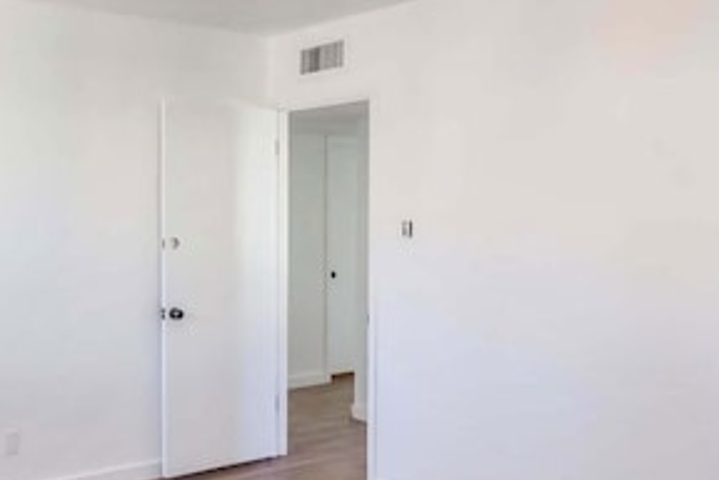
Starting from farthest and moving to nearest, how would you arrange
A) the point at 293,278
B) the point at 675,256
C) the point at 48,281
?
the point at 293,278
the point at 48,281
the point at 675,256

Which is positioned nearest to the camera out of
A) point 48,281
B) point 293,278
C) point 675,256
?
point 675,256

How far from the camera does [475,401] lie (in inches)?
157

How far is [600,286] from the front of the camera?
11.7 feet

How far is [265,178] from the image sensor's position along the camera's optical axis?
16.0 feet

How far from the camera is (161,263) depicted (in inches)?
175

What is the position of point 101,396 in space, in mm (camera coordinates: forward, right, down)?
(4225, -1391, 842)

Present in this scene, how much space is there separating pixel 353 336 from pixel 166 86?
366 centimetres

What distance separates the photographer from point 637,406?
136 inches

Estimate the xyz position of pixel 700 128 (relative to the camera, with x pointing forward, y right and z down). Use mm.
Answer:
(3283, 1212, -415)

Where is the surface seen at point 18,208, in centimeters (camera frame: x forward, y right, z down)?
(386, -172, -16)

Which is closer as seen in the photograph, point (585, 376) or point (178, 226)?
point (585, 376)

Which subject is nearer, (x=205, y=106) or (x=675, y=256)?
(x=675, y=256)

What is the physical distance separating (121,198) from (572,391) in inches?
94.3

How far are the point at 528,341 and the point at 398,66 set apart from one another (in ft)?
4.93

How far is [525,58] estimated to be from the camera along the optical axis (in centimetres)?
378

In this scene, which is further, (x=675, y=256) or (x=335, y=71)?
(x=335, y=71)

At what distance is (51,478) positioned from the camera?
4031 mm

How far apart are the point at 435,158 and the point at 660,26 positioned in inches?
45.1

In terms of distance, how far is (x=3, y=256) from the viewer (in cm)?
381

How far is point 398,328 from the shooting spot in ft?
14.2

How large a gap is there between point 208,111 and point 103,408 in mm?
1760

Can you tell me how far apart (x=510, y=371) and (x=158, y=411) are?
1.92 metres
